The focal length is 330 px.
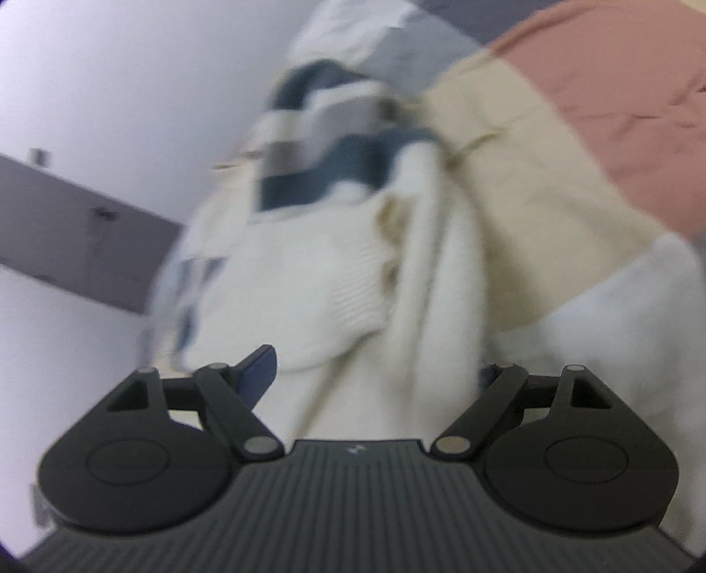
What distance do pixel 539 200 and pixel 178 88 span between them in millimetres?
1179

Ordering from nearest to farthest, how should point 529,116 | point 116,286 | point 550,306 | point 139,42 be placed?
1. point 550,306
2. point 529,116
3. point 139,42
4. point 116,286

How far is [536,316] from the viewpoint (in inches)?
5.37

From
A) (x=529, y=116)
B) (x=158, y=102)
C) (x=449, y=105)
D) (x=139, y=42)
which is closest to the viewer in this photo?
(x=529, y=116)

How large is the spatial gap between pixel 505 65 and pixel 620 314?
0.201m

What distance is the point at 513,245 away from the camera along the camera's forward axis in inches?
6.08

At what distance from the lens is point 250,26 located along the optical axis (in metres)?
0.764

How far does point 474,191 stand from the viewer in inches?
7.47

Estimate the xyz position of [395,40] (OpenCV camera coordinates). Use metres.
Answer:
(0.043, -0.280, 0.316)

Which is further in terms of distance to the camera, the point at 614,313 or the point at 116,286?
the point at 116,286

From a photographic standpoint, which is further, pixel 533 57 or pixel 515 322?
pixel 533 57

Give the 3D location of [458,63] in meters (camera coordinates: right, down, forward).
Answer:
(0.087, -0.187, 0.235)

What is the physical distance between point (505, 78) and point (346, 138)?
13.1 cm

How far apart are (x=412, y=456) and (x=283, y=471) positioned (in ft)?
0.078

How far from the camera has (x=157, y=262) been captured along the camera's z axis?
1509 mm

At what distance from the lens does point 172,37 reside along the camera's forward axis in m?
0.711

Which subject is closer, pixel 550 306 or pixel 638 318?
pixel 638 318

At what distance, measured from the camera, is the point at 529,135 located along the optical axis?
0.562 feet

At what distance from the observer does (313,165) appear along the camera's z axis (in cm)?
26.9

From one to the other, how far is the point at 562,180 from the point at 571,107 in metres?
0.057

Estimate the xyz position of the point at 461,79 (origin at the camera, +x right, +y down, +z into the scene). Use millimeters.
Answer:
(85, -164, 229)

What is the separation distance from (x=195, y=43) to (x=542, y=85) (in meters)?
1.071

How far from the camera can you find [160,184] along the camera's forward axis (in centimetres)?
116.1
